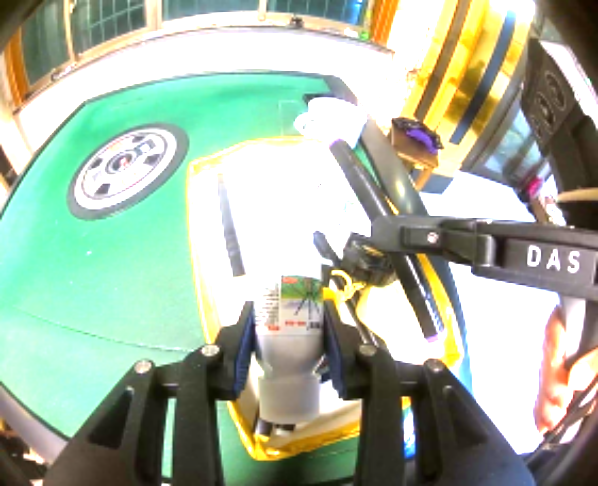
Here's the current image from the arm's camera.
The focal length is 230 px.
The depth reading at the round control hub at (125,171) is 26.8 cm.
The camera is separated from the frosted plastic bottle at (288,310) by 9.4 cm.
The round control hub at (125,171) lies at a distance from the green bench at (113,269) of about 16.4 cm.
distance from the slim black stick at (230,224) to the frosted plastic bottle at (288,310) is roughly 14.8 cm
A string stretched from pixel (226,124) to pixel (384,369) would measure 39.8 cm.
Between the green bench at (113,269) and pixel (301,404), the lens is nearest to pixel (301,404).
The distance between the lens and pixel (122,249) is 20.8 cm.
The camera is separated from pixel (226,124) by 34.4 cm.
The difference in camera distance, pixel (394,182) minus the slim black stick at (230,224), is 8.2 cm.
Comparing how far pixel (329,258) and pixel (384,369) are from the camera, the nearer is pixel (384,369).
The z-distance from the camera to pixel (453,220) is 6.6 cm.
